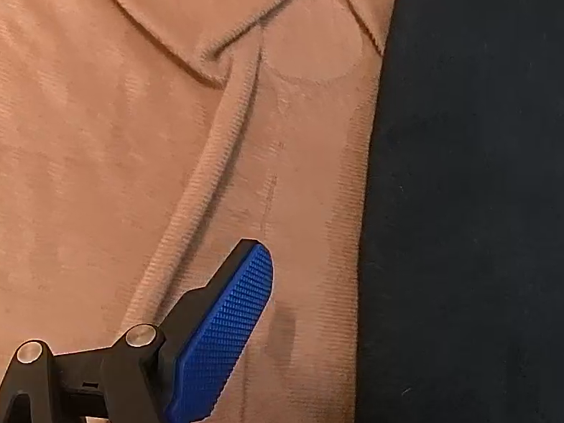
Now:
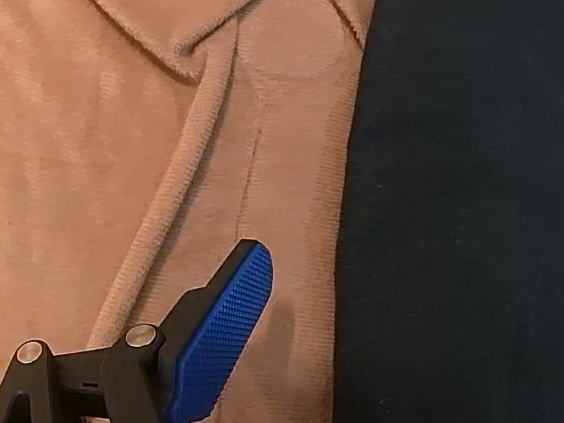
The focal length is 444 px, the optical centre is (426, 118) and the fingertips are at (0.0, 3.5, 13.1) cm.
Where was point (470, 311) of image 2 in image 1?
[483, 307]
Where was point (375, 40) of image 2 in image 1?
[393, 47]
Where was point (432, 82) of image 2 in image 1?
[448, 87]
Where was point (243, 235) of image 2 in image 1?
[260, 234]
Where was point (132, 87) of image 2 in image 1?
[158, 89]
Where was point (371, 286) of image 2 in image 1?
[392, 283]
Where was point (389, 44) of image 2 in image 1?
[406, 51]
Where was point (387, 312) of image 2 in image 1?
[406, 307]
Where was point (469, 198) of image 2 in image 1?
[482, 199]
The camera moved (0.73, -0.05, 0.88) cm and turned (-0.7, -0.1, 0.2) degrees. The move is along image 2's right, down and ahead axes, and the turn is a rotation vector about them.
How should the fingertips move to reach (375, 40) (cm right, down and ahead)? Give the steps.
Same point in image 1: (393, 47)
Lens distortion: small
With the camera's turn undone = (393, 47) rotated by (0.7, 0.1, -0.2) degrees = (393, 42)
Disparity in x = 393 - 375 = 18 px
Pixels from centre = 393 - 426 = -33 px
Depth = (focal length * move right - pixels from centre * move ahead) / disparity = (444 * 0.73 - (-33) * 0.88) / 18 = (324.12 - (-29.04)) / 18 = 353.16 / 18 = 19.6 cm
Right of the camera = (x - centre x) * depth / focal length = (375 - 426) * 19.6 / 444 = -2.3 cm
Down from the camera = (y - centre y) * depth / focal length = (40 - 118) * 19.6 / 444 = -3.4 cm
Offset = (right, down, depth) - fingertips = (-2.3, -3.4, 19.6) - (0.0, 3.5, 13.1) = (-2.3, -6.9, 6.5) cm
Between the fingers? no
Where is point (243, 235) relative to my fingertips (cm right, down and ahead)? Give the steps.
Same point in image 1: (260, 234)
Lens distortion: too large to triangulate
Depth by eye ≈ 15.0 cm
Right of the camera ≈ -6.8 cm
Down from the camera ≈ 4.3 cm
Offset = (right, down, depth) - fingertips = (-6.8, 4.3, 15.0) - (0.0, 3.5, 13.1) = (-6.8, 0.8, 1.9) cm
Between the fingers? no
